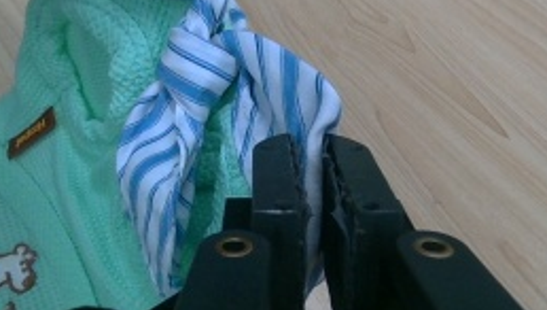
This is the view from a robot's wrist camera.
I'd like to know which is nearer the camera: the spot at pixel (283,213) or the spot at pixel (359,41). The spot at pixel (283,213).
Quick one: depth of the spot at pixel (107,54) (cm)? About 12.9 centimetres.
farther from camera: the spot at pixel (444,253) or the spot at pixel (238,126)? The spot at pixel (238,126).
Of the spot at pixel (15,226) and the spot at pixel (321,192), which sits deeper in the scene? The spot at pixel (15,226).
